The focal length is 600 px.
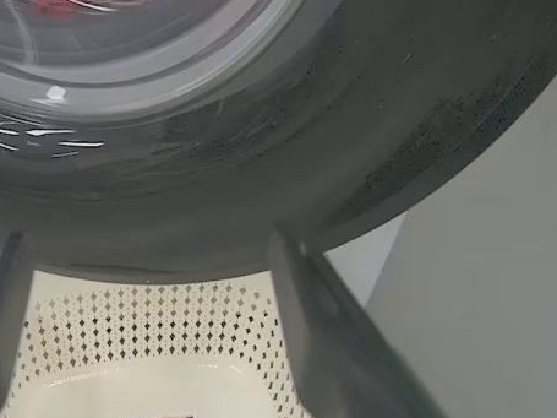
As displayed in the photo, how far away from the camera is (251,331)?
0.560 metres

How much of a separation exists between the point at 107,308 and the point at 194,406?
0.118 metres

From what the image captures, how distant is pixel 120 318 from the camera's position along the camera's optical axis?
0.536 metres

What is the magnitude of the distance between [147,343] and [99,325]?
0.170 ft

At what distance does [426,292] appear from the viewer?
2.319 feet

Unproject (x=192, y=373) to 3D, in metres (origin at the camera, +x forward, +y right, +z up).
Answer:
(0.570, -0.081, -0.154)

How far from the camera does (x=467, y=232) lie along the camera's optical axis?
2.586ft

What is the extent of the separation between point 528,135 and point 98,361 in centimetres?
70.7

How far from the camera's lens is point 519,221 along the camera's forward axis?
817 mm

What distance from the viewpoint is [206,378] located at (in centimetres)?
56.9

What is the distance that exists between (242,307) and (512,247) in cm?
38.4

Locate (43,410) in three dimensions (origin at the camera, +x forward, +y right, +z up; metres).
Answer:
(0.519, -0.208, -0.182)

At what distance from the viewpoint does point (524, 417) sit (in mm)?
618

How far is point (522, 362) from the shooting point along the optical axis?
66.2 centimetres

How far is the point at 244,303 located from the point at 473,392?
0.240m

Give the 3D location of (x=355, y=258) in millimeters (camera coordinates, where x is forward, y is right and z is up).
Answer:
(569, 67, -44)

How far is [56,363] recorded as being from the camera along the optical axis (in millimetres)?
532
